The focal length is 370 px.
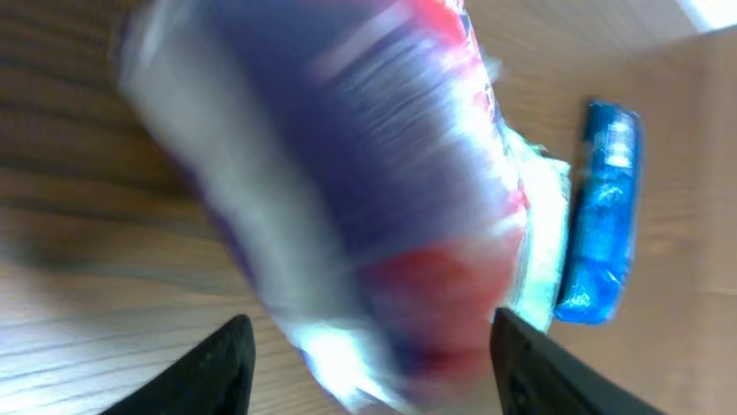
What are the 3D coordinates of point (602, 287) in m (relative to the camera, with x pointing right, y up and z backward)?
(0.191, -0.065, -0.297)

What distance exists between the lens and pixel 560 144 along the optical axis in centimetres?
31.2

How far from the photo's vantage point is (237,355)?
0.274ft

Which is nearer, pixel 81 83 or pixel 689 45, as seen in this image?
pixel 81 83

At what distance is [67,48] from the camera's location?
0.388ft

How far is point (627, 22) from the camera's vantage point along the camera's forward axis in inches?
16.02

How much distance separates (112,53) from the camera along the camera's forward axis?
0.125 m

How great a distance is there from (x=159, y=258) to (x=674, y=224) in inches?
24.31

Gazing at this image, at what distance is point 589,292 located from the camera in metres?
0.296

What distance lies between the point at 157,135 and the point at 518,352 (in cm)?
13.1

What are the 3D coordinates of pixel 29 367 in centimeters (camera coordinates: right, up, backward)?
(-10.2, -4.9, -11.3)

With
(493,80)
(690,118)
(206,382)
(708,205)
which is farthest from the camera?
(708,205)

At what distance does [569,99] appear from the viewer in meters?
0.323

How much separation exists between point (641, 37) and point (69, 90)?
0.553 metres

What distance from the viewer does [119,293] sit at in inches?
4.98

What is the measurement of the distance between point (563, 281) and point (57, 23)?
34.2cm

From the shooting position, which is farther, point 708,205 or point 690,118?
point 708,205

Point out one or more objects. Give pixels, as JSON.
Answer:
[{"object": "packet", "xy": [369, 197]}]
